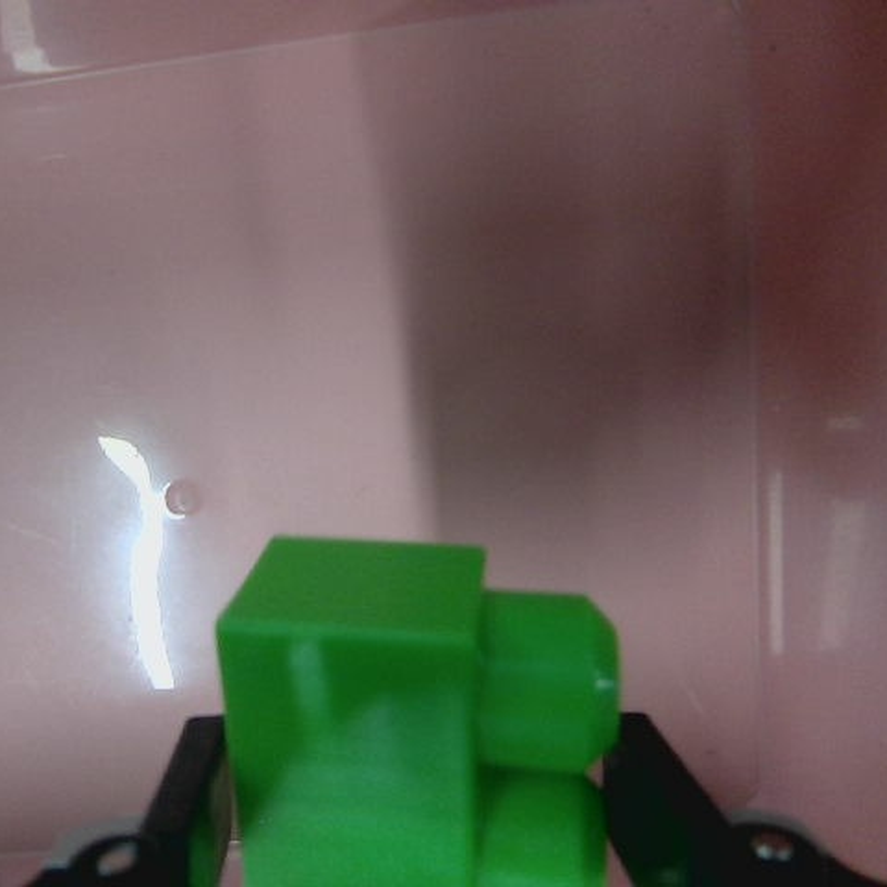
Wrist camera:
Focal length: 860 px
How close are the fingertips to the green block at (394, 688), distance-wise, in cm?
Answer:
3.7 cm.
